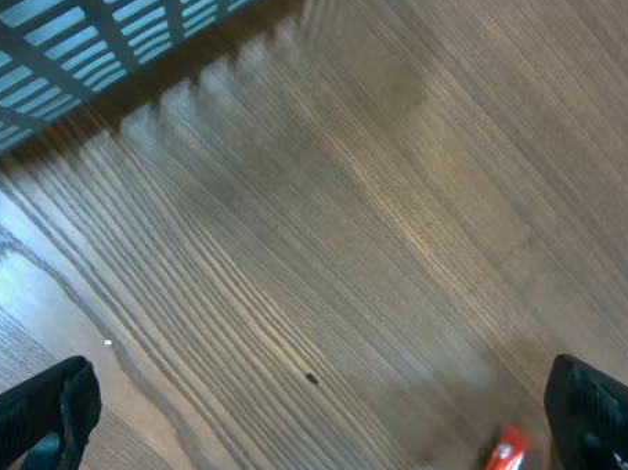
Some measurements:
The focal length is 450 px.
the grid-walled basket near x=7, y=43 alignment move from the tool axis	left by 127 mm, then up by 58 mm
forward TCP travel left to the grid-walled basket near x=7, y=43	122 mm
